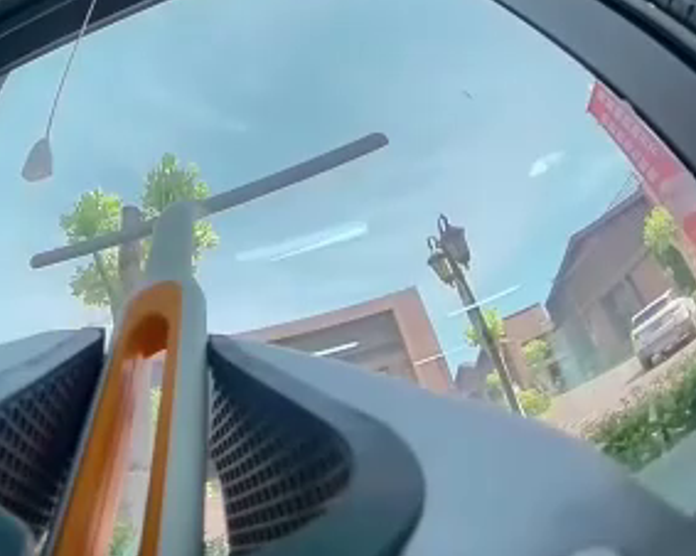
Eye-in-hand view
(1) What depth does the camera see the spot at (259, 488) at?
[A] 19.9 cm
[B] 9.6 cm
Solution: [B] 9.6 cm
(2) Please verify whether the lens is less than 20 cm from the spot at (301, 439).
[A] No
[B] Yes
Solution: [B] Yes
(3) Along the viewing direction, how far away is the spot at (1, 50)?
[A] 15.6 cm
[B] 32.1 cm
[C] 7.6 cm
Solution: [B] 32.1 cm
(4) At what distance from the camera does the spot at (222, 372) appear?
[A] 10.2 cm
[B] 4.6 cm
Solution: [A] 10.2 cm
(5) the depth at the spot at (87, 399)?
[A] 4.6 cm
[B] 9.5 cm
[C] 1.0 cm
[D] 2.2 cm
Solution: [B] 9.5 cm
(6) From the viewpoint of this shot, is the spot at (57, 389) under 5.7 cm away?
[A] No
[B] Yes
Solution: [A] No
(7) What depth does the camera see the spot at (232, 394) at?
[A] 10.0 cm
[B] 21.5 cm
Solution: [A] 10.0 cm
